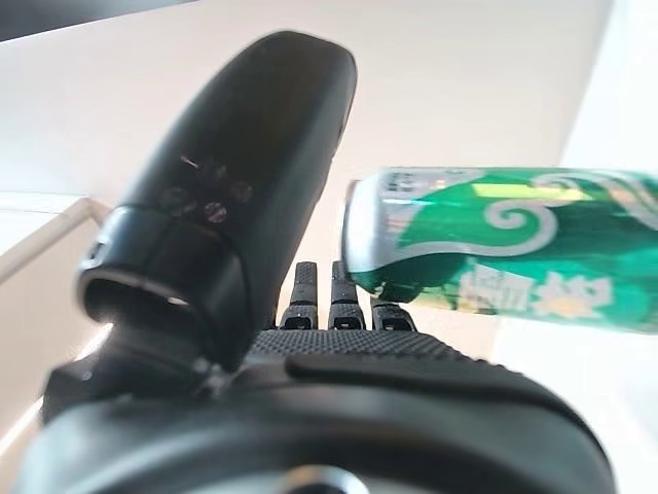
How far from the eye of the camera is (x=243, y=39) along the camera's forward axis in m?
0.328

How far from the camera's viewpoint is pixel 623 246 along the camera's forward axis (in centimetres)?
9.6

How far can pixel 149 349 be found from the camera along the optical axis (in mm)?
50

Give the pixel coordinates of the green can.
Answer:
(514, 252)

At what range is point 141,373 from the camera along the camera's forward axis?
0.049 metres

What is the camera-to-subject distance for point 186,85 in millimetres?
383
